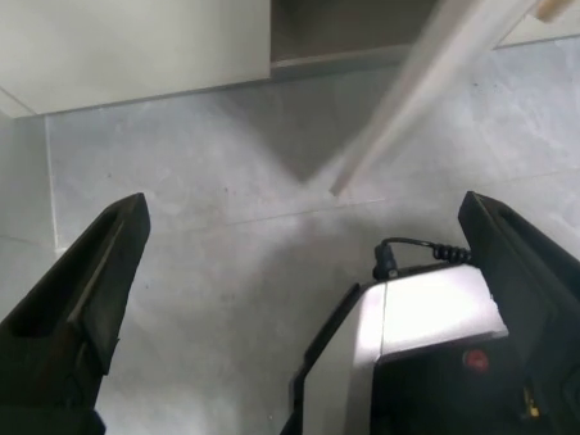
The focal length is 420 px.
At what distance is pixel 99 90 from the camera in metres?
0.626

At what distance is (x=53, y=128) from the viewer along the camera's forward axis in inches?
30.58

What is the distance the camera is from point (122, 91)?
64.7 centimetres

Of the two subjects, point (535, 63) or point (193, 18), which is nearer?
point (193, 18)

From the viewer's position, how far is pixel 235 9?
1.742 feet

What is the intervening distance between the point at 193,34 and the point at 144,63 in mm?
90

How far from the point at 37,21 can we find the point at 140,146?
33.7cm

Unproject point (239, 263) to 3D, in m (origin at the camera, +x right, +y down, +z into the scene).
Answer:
(-0.096, 0.084, 0.773)

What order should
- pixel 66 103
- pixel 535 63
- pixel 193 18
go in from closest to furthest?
pixel 193 18, pixel 66 103, pixel 535 63

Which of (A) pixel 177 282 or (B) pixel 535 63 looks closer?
(A) pixel 177 282

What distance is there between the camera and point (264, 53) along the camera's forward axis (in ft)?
2.107

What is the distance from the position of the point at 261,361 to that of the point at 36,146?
54.9cm

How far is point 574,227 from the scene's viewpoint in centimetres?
81.7

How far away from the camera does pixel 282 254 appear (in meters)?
0.779

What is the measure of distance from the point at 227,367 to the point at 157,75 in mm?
502

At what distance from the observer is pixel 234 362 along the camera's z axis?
2.435ft

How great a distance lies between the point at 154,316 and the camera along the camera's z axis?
0.748 meters

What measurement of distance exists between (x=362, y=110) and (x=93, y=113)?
519 millimetres

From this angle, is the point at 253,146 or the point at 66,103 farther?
the point at 253,146

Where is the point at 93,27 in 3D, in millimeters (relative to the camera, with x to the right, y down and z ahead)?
(-238, -228, 498)

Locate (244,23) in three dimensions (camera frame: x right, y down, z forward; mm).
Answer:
(-62, -258, 561)

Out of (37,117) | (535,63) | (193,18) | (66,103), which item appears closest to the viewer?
(193,18)

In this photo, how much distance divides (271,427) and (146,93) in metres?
0.603
